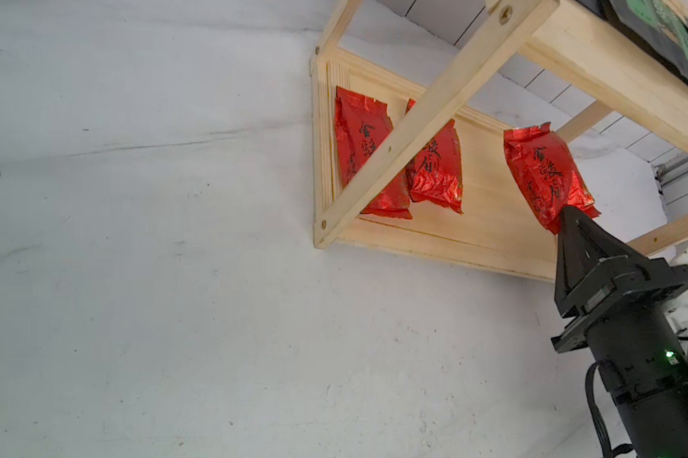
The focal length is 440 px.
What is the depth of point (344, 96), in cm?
35.0
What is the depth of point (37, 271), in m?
0.234
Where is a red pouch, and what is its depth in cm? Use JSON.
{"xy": [543, 169], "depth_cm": 35.5}
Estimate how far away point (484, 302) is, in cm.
42.8
